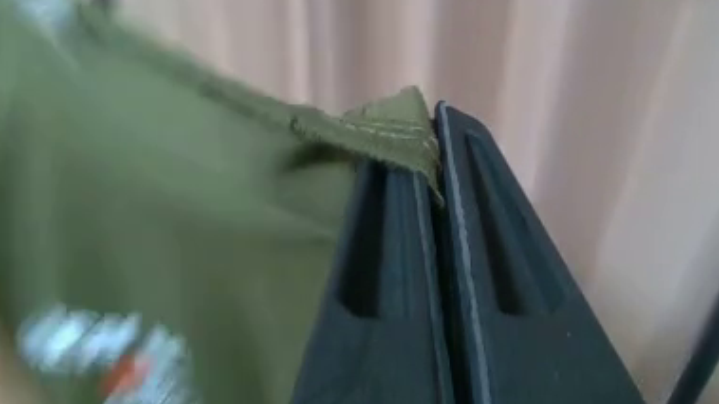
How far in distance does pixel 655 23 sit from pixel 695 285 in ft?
1.272

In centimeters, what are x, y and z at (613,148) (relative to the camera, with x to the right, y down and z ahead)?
(31.2, -6.5, 74.7)

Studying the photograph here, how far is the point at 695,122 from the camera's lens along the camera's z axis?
0.678 meters

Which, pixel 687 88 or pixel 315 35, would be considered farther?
pixel 315 35

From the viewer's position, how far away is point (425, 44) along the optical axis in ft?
2.653

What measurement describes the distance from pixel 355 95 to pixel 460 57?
180 mm

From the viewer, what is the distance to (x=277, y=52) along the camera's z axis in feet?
3.097

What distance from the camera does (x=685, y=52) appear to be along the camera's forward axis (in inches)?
24.52

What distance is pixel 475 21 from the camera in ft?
2.389

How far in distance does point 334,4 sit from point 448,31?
6.34 inches

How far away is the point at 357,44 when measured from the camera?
829 millimetres

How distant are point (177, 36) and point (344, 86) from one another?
369 mm

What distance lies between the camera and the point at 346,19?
0.811 m

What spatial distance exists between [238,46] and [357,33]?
0.225 m

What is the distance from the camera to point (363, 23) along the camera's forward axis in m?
0.810

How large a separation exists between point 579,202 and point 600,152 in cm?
9.0

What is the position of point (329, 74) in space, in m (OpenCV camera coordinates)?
(-0.045, -0.191, 0.920)

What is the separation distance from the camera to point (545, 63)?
2.446 feet

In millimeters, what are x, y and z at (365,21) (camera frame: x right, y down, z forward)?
(8, -239, 808)
